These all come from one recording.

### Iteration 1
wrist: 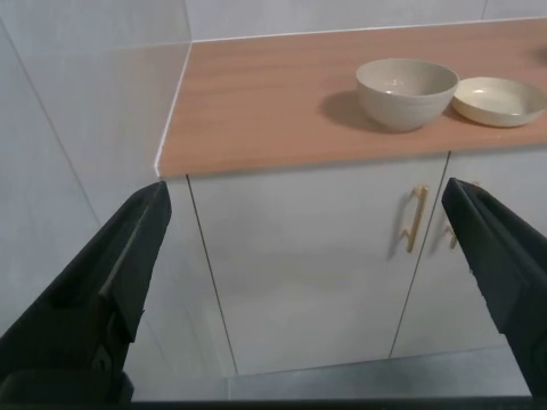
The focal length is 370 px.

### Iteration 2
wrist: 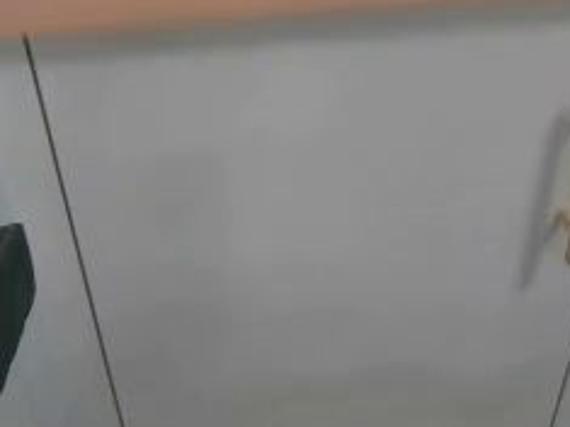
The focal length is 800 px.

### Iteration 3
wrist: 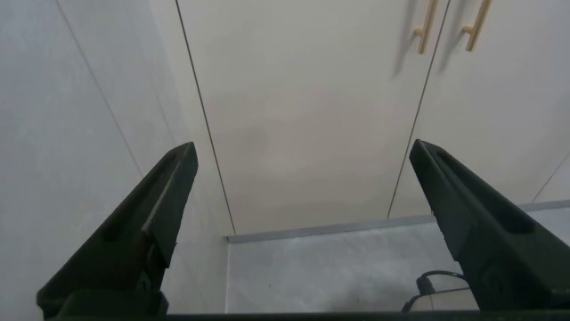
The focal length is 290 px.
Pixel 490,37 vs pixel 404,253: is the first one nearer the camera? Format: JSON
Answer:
{"estimate": true}
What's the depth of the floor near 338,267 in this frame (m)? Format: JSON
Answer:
{"estimate_m": 0.780}
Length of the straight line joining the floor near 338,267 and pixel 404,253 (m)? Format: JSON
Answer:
{"estimate_m": 0.191}
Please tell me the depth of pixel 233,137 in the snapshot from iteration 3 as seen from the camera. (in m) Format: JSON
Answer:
{"estimate_m": 0.541}
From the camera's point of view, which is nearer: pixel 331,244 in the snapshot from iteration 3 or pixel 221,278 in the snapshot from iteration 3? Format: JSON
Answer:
{"estimate": "pixel 221,278 in the snapshot from iteration 3"}
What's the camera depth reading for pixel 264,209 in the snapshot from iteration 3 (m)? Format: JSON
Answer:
{"estimate_m": 0.690}
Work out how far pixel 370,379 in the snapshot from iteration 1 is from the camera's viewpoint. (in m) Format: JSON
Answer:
{"estimate_m": 1.008}
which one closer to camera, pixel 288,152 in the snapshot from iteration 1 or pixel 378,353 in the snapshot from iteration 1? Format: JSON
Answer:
{"estimate": "pixel 288,152 in the snapshot from iteration 1"}
